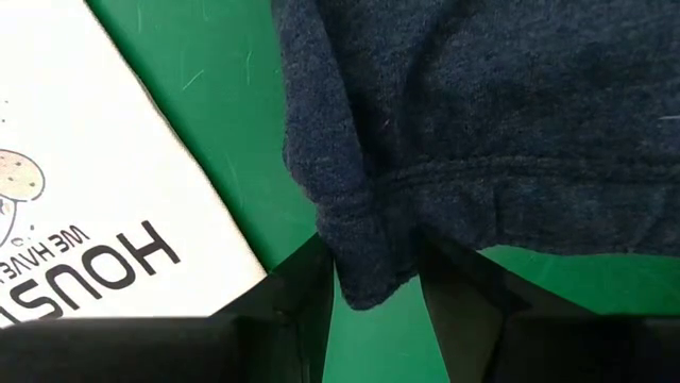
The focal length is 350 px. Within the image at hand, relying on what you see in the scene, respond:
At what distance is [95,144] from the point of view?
6.83 inches

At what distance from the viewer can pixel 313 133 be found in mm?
94

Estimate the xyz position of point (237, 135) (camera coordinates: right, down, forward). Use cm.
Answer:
(-5.2, -2.8, 17.2)

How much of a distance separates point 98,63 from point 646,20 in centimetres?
22.0

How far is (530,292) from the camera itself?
0.217ft

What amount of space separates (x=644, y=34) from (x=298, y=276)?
0.460ft

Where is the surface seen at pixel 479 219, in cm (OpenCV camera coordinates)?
(4.9, 1.0, 12.2)

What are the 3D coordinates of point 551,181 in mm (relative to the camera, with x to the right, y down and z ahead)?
(75, -4, 123)

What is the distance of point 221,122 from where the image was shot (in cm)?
17.0

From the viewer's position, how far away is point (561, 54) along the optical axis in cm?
11.8

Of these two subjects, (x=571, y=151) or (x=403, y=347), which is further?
(x=403, y=347)

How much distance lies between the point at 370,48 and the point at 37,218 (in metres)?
0.204

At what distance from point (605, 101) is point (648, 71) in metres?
0.016

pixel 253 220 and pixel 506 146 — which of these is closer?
pixel 506 146

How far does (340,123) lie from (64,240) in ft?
0.635

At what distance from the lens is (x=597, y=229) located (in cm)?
12.5

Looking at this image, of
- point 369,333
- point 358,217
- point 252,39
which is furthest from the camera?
point 369,333

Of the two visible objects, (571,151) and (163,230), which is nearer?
(571,151)

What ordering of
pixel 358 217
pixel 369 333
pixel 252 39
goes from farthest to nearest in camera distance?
pixel 369 333, pixel 252 39, pixel 358 217

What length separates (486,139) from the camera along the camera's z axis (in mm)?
124

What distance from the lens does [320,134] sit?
3.71 inches

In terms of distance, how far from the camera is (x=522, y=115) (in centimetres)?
12.4
